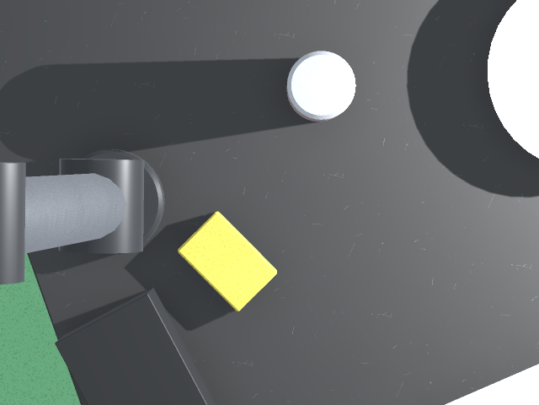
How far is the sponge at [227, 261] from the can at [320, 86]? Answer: 0.22 m
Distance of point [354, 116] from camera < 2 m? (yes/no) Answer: yes
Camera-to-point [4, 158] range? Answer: 1.71 m
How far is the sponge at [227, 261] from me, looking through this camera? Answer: 1.68 m
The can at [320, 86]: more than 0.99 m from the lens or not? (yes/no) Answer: yes
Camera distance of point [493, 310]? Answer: 1.71 m
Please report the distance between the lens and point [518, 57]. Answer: 1.69 m
